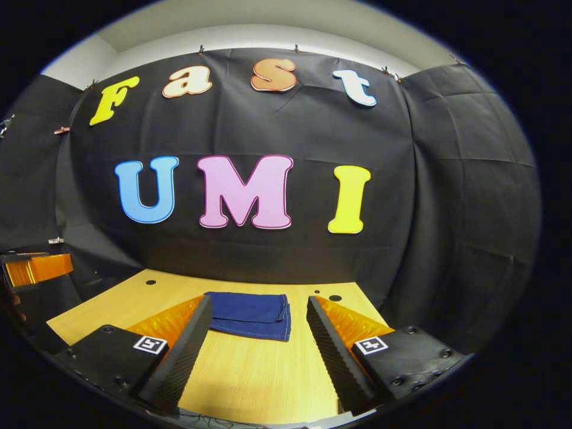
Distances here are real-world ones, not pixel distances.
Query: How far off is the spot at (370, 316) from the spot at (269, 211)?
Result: roughly 0.601 meters
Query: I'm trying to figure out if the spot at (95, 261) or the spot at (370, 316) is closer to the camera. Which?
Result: the spot at (370, 316)
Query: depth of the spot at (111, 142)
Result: roughly 0.588 meters
